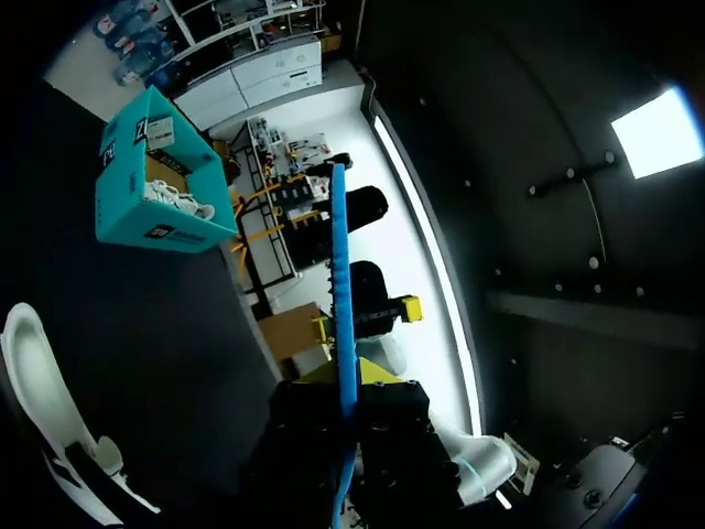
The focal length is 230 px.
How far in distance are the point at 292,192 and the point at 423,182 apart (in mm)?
1785

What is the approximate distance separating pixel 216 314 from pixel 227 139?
3.33 m

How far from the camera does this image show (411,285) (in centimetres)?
330.8

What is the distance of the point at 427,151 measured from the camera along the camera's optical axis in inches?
117.55

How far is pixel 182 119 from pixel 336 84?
3.32 m

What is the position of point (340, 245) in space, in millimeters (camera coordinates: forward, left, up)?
(98, 4, 11)

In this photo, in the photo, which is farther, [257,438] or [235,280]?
[235,280]

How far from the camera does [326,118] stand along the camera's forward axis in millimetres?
3269

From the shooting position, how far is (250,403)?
0.56 m

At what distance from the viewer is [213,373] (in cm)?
46.5

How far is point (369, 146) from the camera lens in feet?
10.94

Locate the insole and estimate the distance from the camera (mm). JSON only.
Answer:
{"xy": [343, 266], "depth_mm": 94}

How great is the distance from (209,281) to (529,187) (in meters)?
2.72

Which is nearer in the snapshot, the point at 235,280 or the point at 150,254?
the point at 150,254

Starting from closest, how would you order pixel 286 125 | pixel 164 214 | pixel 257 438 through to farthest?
pixel 164 214
pixel 257 438
pixel 286 125

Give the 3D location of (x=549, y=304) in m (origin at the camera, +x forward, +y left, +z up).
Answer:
(1.655, -1.963, -0.340)

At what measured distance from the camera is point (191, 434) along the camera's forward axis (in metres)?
0.28

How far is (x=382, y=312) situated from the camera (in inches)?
12.53
